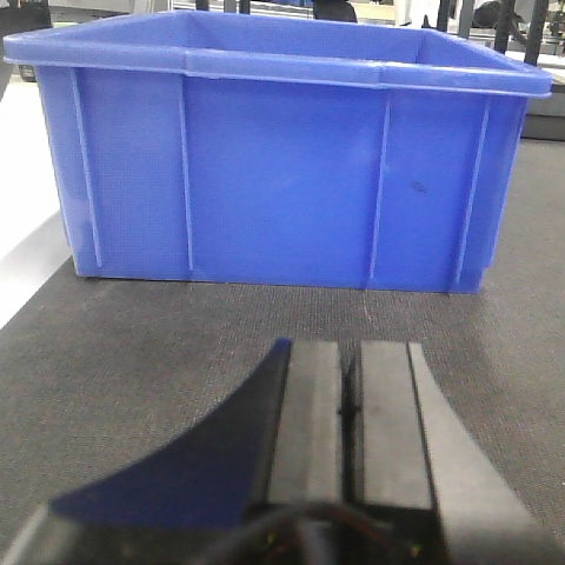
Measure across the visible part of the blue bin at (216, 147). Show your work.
True size ~ 32.1 cm
Opposite edges: (49, 140), (515, 160)
Size in pixels = sqrt((515 - 49)**2 + (160 - 140)**2) = 466 px
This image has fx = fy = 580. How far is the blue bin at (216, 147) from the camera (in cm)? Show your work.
Distance from the camera = focal length * true size / size in pixels = 580 * 32.1 / 466 = 40.0 cm
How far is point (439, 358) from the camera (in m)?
0.380
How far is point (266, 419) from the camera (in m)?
0.090
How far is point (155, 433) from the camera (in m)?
0.298
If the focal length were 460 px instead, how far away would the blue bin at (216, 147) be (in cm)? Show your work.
Distance from the camera = focal length * true size / size in pixels = 460 * 32.1 / 466 = 31.7 cm
